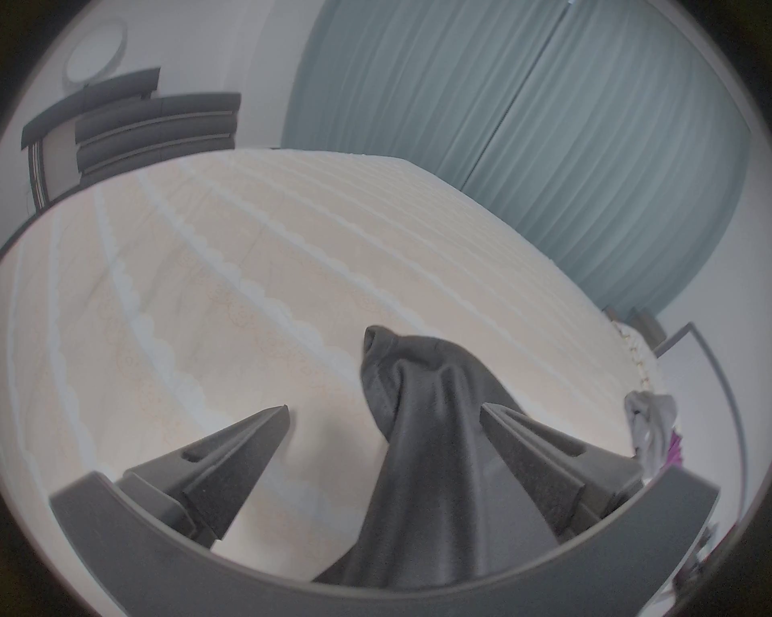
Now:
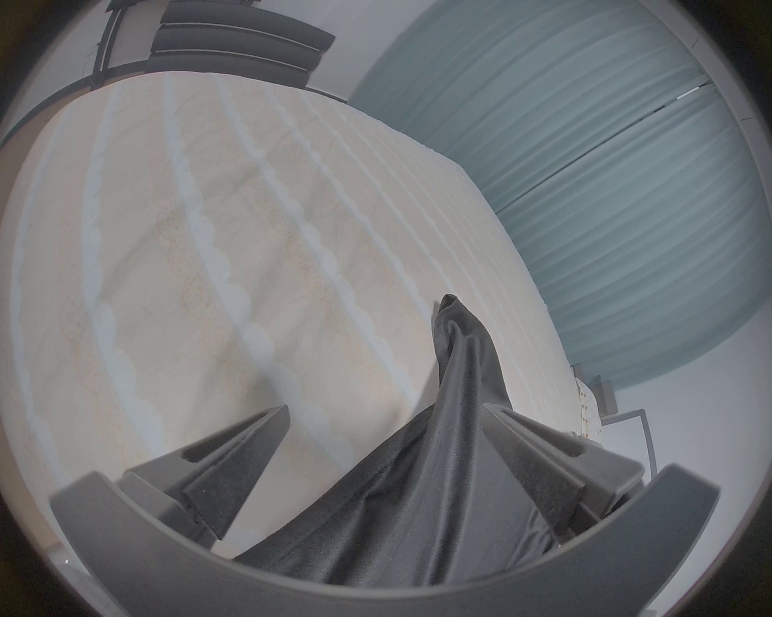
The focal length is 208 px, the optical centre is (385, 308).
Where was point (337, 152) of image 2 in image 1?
[209, 200]
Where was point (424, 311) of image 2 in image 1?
[339, 366]
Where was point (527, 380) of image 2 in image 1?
[561, 369]
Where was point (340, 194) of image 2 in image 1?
[197, 251]
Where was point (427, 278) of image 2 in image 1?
[344, 306]
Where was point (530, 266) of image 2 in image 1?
[519, 225]
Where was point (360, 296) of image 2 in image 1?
[211, 388]
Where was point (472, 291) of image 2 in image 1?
[438, 289]
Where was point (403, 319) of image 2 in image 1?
[295, 396]
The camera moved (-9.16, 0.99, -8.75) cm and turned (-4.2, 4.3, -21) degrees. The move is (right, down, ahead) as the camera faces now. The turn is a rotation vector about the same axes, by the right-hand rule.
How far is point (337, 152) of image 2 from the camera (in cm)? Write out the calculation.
Match in image 1: (209, 200)
Lens distortion: too large to triangulate
Depth by eye ≈ 24.3 cm
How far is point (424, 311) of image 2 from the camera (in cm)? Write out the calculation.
Match in image 1: (339, 366)
Lens distortion: small
Corrected for the turn = (339, 366) rotated by (4.2, -4.3, 21) degrees = (308, 328)
Parallax in x = 308 - 424 = -116 px
Pixels from centre = 308 - 385 = -77 px
Depth = (focal length × move right - pixels from centre × move ahead) / parallax = (208 × (-9.16) - (-77) × (-8.75)) / (-116) = (-1905.28 - 673.75) / (-116) = -2579.03 / (-116) = 22.2 cm
